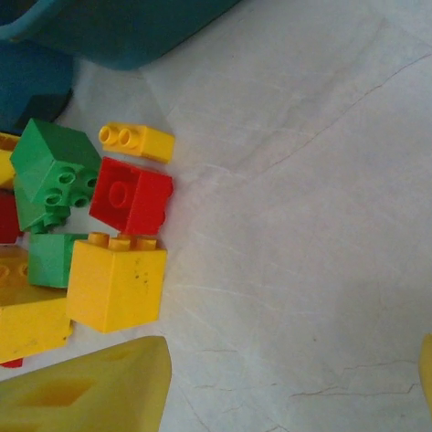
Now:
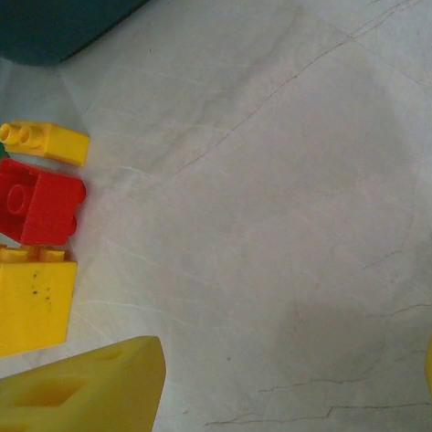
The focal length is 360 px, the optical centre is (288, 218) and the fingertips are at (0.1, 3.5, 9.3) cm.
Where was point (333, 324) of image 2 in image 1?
[415, 313]
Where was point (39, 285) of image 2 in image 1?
[140, 270]
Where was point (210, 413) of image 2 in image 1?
[297, 385]
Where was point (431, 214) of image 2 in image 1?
out of view
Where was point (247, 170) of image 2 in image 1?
[332, 172]
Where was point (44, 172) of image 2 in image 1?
[144, 170]
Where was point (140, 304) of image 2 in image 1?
[229, 289]
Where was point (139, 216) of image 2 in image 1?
[226, 211]
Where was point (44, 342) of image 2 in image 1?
[142, 319]
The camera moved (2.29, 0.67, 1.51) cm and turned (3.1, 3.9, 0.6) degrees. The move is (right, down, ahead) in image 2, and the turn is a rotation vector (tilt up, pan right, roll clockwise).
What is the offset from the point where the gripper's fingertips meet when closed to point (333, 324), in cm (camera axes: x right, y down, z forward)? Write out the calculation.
In image 1: (415, 313)
Lens distortion: small
Without the rotation = (415, 313) rotated by (-3.1, -3.9, -0.6) degrees = (391, 331)
Disparity in x = 391 - 333 = 58 px
Pixels from centre = 391 - 288 = 103 px
Depth = (focal length * move right - pixels from centre * move ahead) / disparity = (360 * 2.29 - 103 * 1.51) / 58 = (824.4 - 155.53) / 58 = 668.87 / 58 = 11.5 cm
Right of the camera = (x - centre x) * depth / focal length = (333 - 288) * 11.5 / 360 = 1.4 cm
Down from the camera = (y - centre y) * depth / focal length = (324 - 218) * 11.5 / 360 = 3.4 cm
Offset = (right, down, depth) - fingertips = (1.4, 3.4, 11.5) - (0.1, 3.5, 9.3) = (1.3, -0.1, 2.2) cm
Between the fingers? no
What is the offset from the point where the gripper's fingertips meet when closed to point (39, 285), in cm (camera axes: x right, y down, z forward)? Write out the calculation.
In image 1: (140, 270)
Lens distortion: small
Without the rotation = (140, 270) rotated by (-3.1, -3.9, -0.6) degrees = (110, 294)
Disparity in x = 110 - 39 = 71 px
Pixels from centre = 110 - 288 = -178 px
Depth = (focal length * move right - pixels from centre * move ahead) / disparity = (360 * 2.29 - (-178) * 1.51) / 71 = (824.4 - (-268.78)) / 71 = 1093.18 / 71 = 15.4 cm
Right of the camera: about -10.8 cm
Down from the camera: about 2.9 cm
Offset = (right, down, depth) - fingertips = (-10.8, 2.9, 15.4) - (0.1, 3.5, 9.3) = (-10.9, -0.6, 6.1) cm
Between the fingers? no
